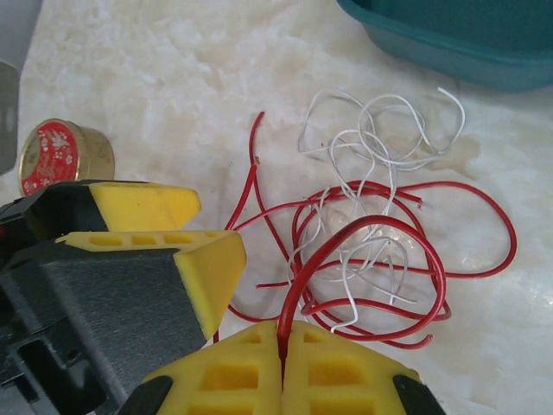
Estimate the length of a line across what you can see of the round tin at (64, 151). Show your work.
True size ≈ 9.8 cm
Edge pixels: (20, 160), (110, 143)
Apparent size = √((110 − 20)² + (160 − 143)²) = 92 px
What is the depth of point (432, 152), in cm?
22.9
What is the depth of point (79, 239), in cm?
11.2
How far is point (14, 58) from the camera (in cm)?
46.8
